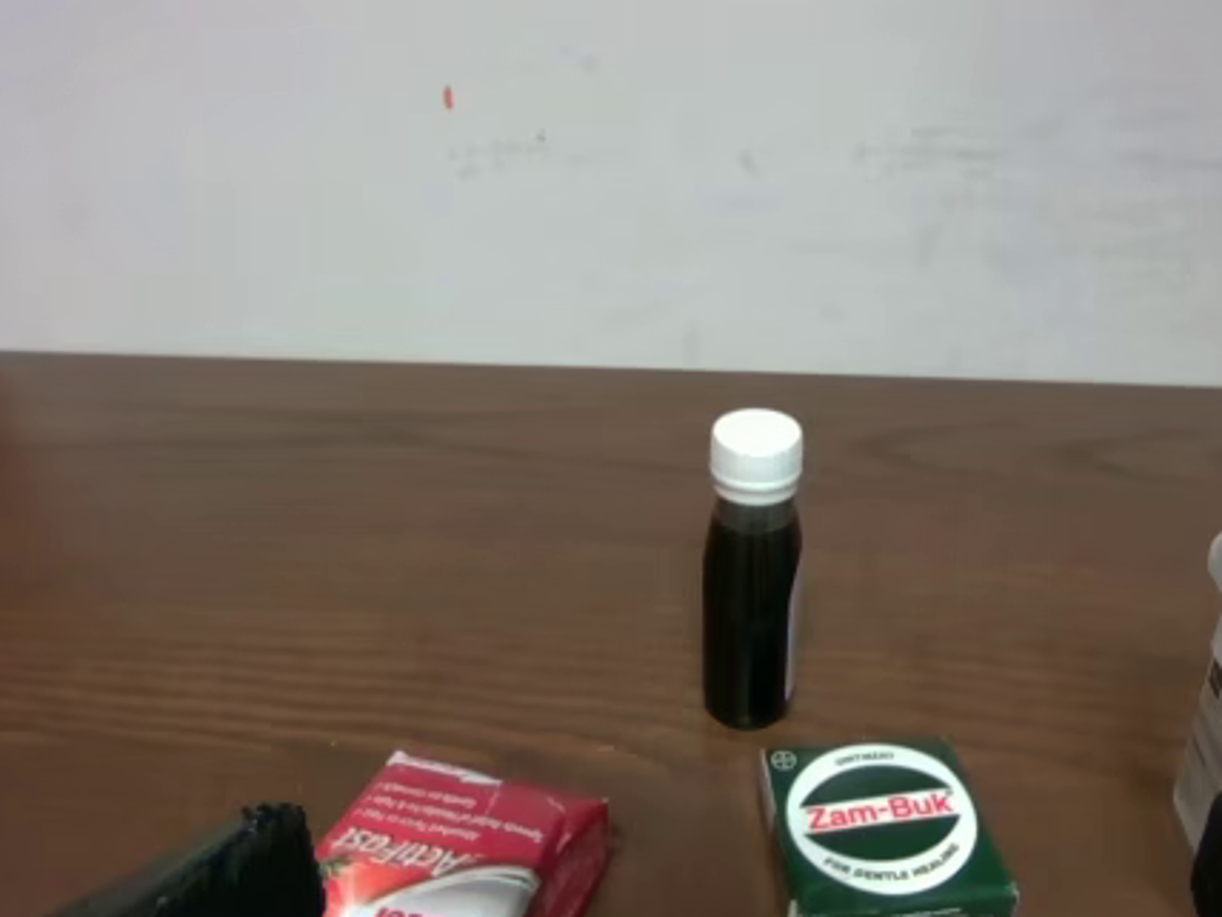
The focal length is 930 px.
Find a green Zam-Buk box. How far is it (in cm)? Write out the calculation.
Position in the image: (903, 889)
Edge pixels: (780, 859), (988, 838)
Size in the image = √((988 - 780)² + (859 - 838)²) = 209 px
True size ≈ 6.1 cm
Distance = focal length × true size / size in the image = 930 × 6.1 / 209 = 27.1 cm
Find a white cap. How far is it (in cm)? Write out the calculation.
Position in the image: (758, 438)
Edge pixels: (756, 409), (756, 504)
Size in the image = 504 - 409 = 95 px
True size ≈ 3.1 cm
Distance = focal length × true size / size in the image = 930 × 3.1 / 95 = 30.3 cm
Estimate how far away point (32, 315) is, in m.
0.64
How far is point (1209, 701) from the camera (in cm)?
28.2
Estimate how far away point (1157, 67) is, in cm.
50.7
